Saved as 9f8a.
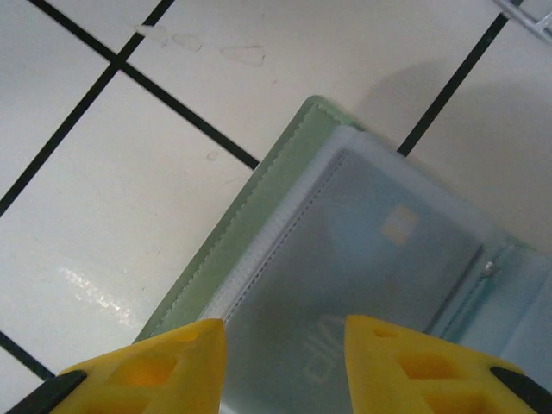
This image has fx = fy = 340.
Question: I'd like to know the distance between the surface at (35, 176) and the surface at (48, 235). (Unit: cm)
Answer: roughly 2.1 cm

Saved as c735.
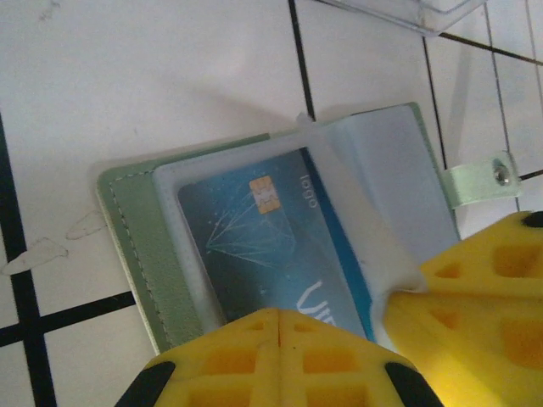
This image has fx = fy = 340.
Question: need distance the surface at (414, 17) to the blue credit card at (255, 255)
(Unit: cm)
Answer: roughly 16.8 cm

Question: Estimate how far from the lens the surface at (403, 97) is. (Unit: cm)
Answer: roughly 17.2 cm

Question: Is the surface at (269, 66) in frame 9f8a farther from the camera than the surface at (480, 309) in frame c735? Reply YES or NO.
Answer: YES

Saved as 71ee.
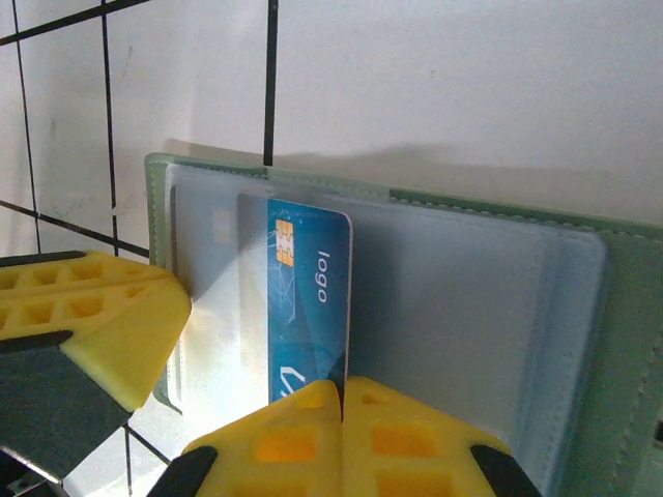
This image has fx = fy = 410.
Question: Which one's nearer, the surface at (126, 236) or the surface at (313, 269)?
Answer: the surface at (313, 269)

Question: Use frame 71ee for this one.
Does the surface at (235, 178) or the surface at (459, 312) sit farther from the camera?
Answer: the surface at (235, 178)

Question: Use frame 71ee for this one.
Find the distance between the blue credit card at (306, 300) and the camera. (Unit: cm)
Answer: roughly 9.8 cm

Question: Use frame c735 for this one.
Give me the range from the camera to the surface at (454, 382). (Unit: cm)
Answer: roughly 6.4 cm

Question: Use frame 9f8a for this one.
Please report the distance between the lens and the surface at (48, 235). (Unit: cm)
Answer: roughly 11.6 cm

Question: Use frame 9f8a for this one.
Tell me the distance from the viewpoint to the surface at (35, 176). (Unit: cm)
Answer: roughly 11.8 cm

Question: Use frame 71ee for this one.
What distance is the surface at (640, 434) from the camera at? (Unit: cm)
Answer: roughly 7.5 cm

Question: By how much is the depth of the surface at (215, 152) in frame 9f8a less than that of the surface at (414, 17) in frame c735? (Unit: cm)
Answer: 6.7 cm

